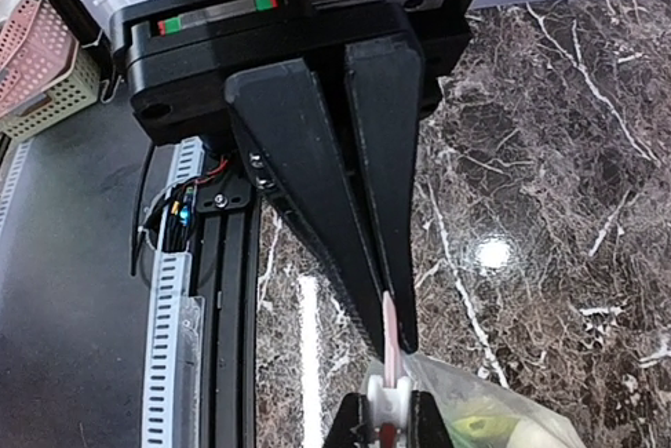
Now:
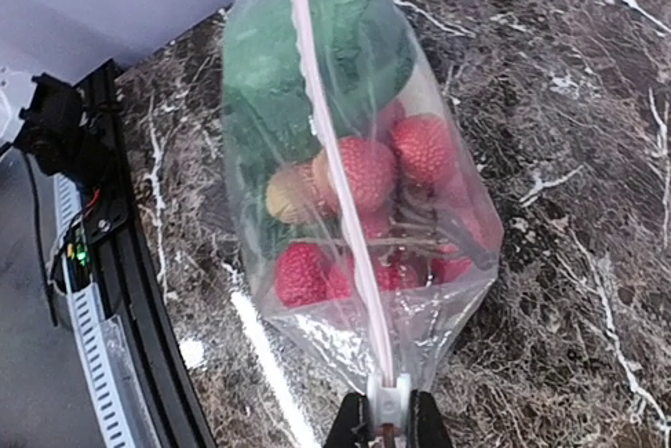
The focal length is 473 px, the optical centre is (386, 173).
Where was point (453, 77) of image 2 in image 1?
[626, 204]
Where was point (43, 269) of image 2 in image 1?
[138, 211]
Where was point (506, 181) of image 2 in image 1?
[636, 335]
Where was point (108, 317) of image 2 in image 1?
[191, 295]
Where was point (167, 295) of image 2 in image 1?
[262, 302]
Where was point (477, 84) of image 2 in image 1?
[645, 221]
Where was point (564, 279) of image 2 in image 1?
out of view
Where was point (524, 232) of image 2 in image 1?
[631, 392]
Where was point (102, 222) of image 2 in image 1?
[220, 197]
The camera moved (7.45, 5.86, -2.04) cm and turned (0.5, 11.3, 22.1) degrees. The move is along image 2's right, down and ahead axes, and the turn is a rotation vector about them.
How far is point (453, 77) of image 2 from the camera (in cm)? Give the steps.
In image 1: (626, 204)
Lens distortion: too large to triangulate
Depth: about 48.2 cm
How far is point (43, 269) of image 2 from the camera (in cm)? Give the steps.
In image 1: (138, 211)
Lens distortion: too large to triangulate
Depth: about 47.4 cm
